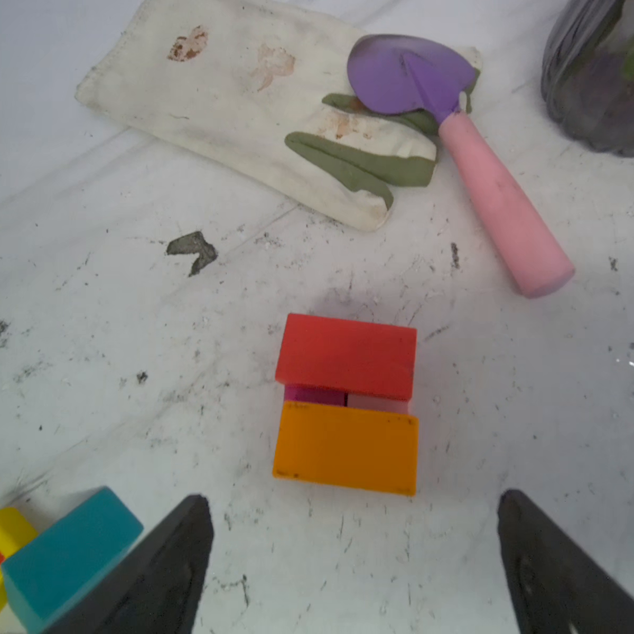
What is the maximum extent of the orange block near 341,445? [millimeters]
57 millimeters

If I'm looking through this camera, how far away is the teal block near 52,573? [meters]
0.147 meters

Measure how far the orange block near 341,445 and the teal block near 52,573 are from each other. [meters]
0.129 meters

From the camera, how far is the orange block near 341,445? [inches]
5.8 inches

